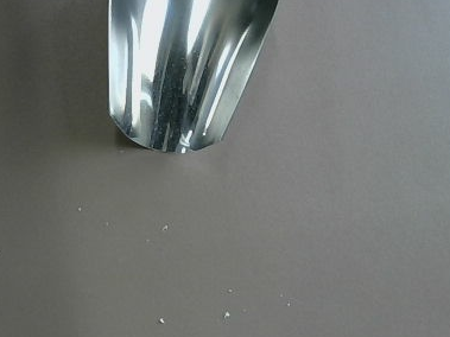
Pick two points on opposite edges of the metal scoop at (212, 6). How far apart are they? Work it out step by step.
Actual size ~ 9.6 cm
Edge pixels: (108, 6), (277, 6)
Size in the image = 277 - 108 = 169 px
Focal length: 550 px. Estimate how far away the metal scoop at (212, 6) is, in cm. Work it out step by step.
Distance from the camera = focal length * actual size / size in the image = 550 * 9.6 / 169 = 31.2 cm
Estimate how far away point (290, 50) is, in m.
0.350
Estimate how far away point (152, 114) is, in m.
0.327
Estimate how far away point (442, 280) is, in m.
0.342
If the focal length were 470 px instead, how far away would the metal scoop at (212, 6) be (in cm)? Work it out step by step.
Distance from the camera = focal length * actual size / size in the image = 470 * 9.6 / 169 = 26.7 cm
